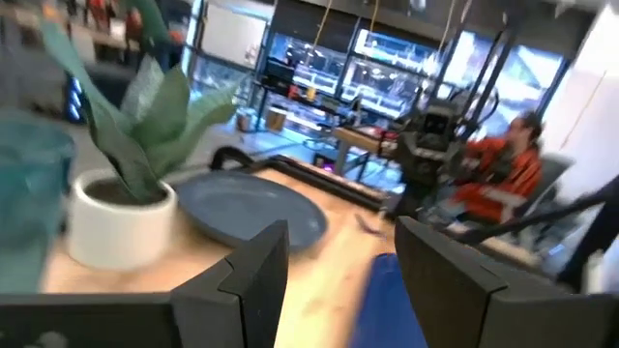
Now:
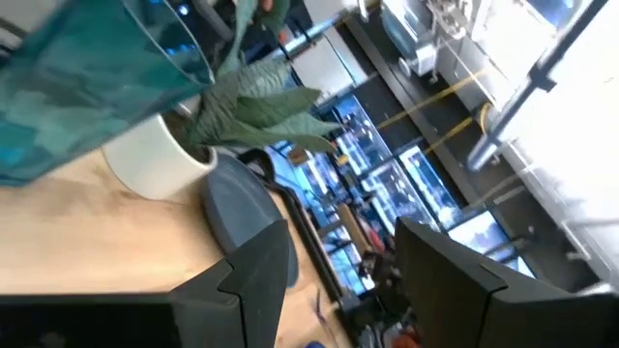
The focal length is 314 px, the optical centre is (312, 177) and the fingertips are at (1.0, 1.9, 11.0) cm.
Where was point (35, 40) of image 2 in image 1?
out of view
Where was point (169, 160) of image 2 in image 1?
[130, 225]
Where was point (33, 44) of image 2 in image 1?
out of view
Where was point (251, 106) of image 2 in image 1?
[148, 127]
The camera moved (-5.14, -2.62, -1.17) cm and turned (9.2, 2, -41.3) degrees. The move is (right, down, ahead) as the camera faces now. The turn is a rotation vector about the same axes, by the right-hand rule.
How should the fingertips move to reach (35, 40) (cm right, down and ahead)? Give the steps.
Match in image 1: out of view, so can't triangulate
Depth by eye ≈ 16.0 cm
Right of the camera ≈ -14.3 cm
Down from the camera ≈ -7.1 cm
From the fingertips = (right, down, depth) - fingertips = (-14.3, -7.1, 16.0) - (1.0, 1.9, 11.0) = (-15.3, -9.0, 5.0) cm
Between the fingers? no
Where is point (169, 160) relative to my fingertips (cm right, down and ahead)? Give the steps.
Match in image 1: (130, 225)
Lens distortion: small
Corrected for the turn = (130, 225) rotated by (-9.2, -2, 41.3) degrees = (112, 134)
Parallax in x = 112 - 169 = -57 px
Pixels from centre = 112 - 312 = -200 px
Depth = (focal length · move right - pixels from centre · move ahead) / parallax = (314 · (-5.14) - (-200) · (-1.17)) / (-57) = (-1613.96 - 234) / (-57) = -1847.96 / (-57) = 32.4 cm
Right of the camera = (x - centre x) · depth / focal length = (169 - 312) · 32.4 / 314 = -14.8 cm
Down from the camera = (y - centre y) · depth / focal length = (160 - 177) · 32.4 / 314 = -1.8 cm
From the fingertips = (right, down, depth) - fingertips = (-14.8, -1.8, 32.4) - (1.0, 1.9, 11.0) = (-15.8, -3.7, 21.4) cm
Between the fingers? no
